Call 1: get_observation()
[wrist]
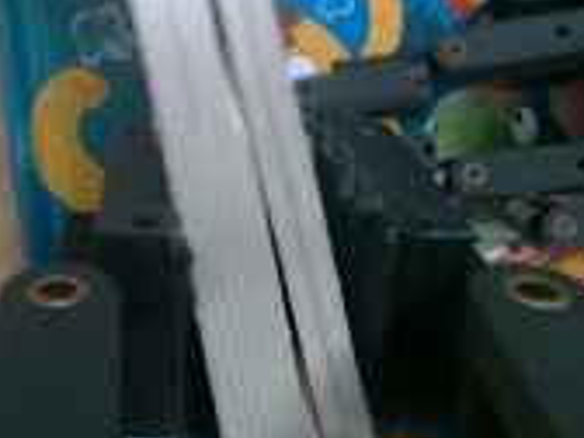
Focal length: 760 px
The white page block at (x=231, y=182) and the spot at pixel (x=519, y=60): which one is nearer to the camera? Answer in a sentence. The white page block at (x=231, y=182) is nearer.
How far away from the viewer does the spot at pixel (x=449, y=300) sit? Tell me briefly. Somewhere near 3.3 inches.
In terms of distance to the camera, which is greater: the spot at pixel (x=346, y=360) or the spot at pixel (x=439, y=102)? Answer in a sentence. My answer is the spot at pixel (x=439, y=102).
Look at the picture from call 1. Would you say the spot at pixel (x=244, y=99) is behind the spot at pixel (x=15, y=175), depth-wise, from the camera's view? no
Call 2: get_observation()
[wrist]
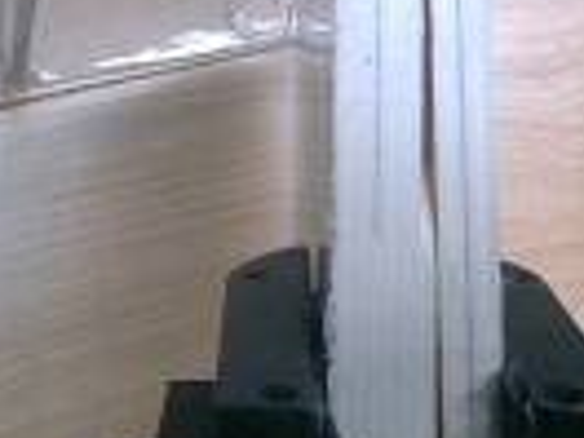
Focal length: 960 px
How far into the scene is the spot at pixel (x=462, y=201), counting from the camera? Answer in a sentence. Its depth is about 3.6 inches.
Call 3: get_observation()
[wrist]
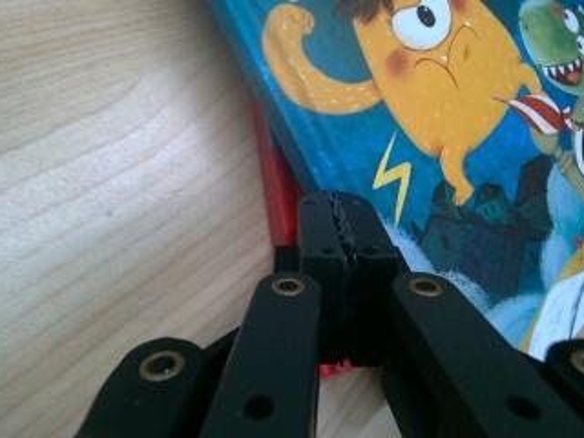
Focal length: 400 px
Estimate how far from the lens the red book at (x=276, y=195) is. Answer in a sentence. The camera is 4.7 inches from the red book at (x=276, y=195).
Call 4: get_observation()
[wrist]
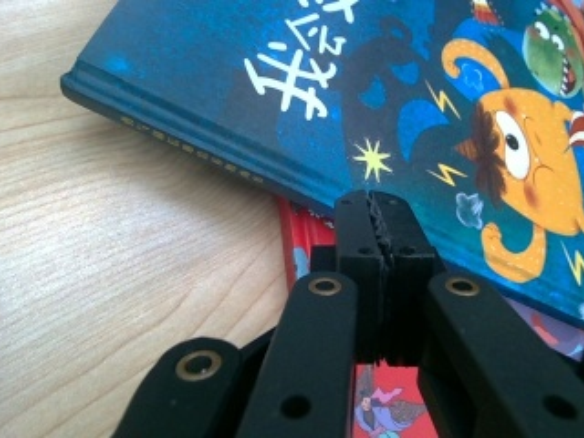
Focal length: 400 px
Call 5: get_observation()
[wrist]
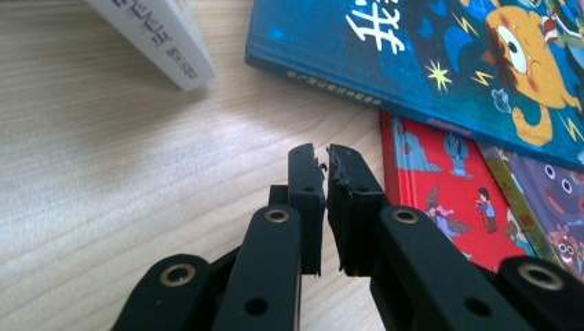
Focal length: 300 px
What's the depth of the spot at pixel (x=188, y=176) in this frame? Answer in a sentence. The camera is 4.9 inches from the spot at pixel (x=188, y=176).
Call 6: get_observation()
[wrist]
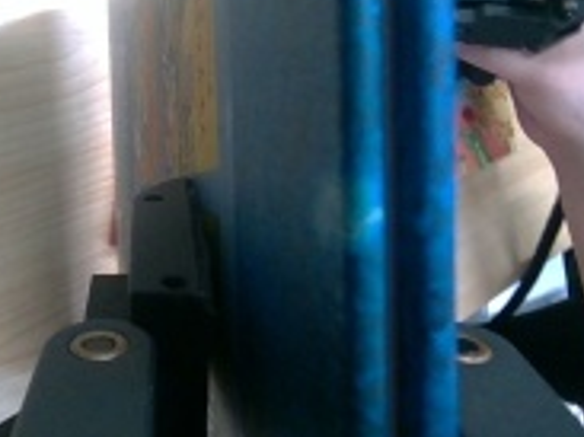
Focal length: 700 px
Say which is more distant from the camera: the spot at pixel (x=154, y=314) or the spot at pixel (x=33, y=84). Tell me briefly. The spot at pixel (x=33, y=84), by depth.
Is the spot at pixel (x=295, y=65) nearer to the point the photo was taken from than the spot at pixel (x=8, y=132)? yes
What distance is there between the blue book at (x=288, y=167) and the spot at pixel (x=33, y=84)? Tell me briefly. Roughly 11.4 inches.
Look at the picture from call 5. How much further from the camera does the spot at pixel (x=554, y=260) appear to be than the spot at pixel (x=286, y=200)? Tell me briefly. Around 3.0 inches deeper.
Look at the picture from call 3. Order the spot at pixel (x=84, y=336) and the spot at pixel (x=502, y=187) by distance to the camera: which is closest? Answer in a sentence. The spot at pixel (x=84, y=336) is the nearer one.
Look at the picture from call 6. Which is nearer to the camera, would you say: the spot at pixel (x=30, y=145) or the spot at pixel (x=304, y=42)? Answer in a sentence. The spot at pixel (x=304, y=42) sits closer.
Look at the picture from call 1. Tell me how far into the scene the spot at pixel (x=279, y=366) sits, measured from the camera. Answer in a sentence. The spot at pixel (x=279, y=366) sits about 3.3 inches away.
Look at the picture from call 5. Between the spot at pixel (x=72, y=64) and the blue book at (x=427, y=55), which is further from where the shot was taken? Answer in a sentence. The farther one is the blue book at (x=427, y=55).
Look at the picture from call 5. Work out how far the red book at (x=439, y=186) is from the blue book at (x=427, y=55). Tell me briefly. About 2.8 inches.
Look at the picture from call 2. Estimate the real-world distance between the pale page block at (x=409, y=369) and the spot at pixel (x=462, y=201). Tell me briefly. Best guess: 0.7 inches.
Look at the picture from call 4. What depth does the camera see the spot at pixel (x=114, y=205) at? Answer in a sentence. I'd estimate 5.6 inches.
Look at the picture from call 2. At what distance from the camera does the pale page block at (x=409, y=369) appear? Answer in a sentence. The pale page block at (x=409, y=369) sits about 3.4 inches away.
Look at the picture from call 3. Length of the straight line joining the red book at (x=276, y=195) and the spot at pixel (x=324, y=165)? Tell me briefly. approx 0.7 inches
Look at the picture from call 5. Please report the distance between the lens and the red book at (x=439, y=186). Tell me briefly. Maybe 6.3 inches.
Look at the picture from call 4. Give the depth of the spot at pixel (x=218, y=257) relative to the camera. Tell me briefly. 5.8 inches, roughly.
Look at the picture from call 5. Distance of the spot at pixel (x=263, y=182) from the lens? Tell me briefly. Depth: 5.3 inches.
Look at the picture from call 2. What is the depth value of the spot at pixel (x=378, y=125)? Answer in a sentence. I'd say 3.7 inches.
